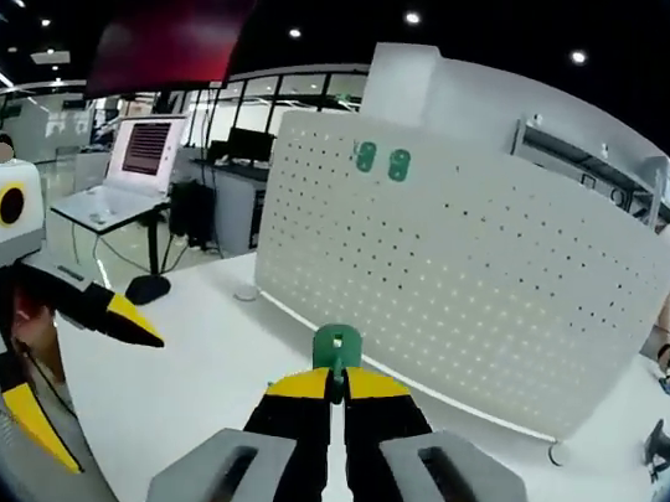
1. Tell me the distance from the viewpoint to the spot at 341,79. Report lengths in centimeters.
It's about 336.0 cm away.
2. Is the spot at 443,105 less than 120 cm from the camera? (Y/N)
N
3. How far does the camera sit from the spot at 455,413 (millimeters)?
Roughly 325 mm from the viewpoint.
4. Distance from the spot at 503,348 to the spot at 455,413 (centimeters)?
Roughly 13.3 cm.
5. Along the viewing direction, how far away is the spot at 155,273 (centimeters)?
It's about 78.1 cm away.
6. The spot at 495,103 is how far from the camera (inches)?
Estimated at 78.4 in.
